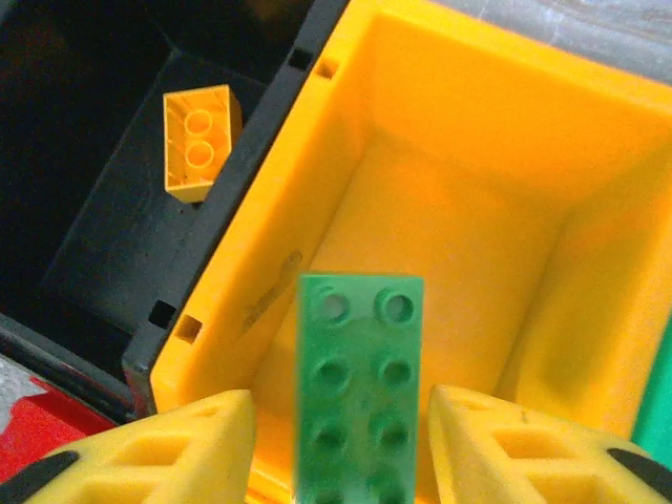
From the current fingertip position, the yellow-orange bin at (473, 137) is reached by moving 5.6 centimeters right, 4.3 centimeters up and 10.6 centimeters forward.
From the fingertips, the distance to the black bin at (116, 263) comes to 16.1 centimeters.
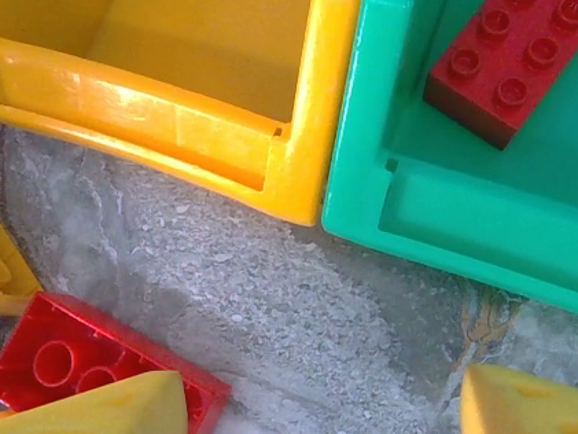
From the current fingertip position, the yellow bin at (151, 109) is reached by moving 4.7 centimeters left, 2.9 centimeters up and 7.6 centimeters forward.
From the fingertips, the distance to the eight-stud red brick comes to 12.4 centimeters.
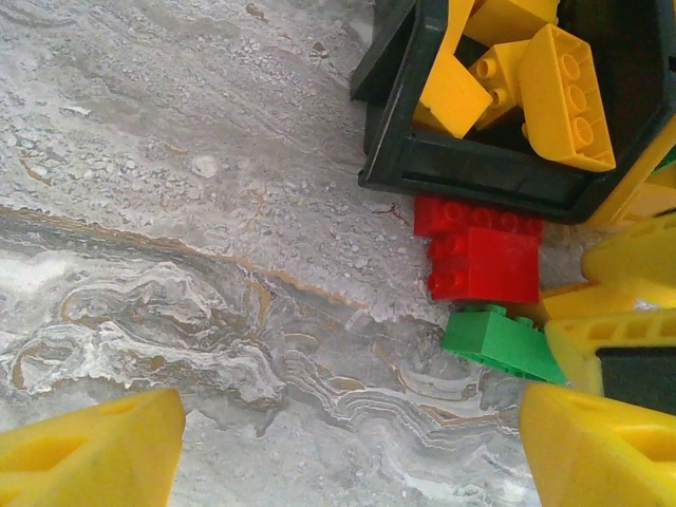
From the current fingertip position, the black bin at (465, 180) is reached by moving 5.1 centimeters right, 2.3 centimeters up and 10.9 centimeters forward.
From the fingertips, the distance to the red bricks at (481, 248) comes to 11.5 centimeters.
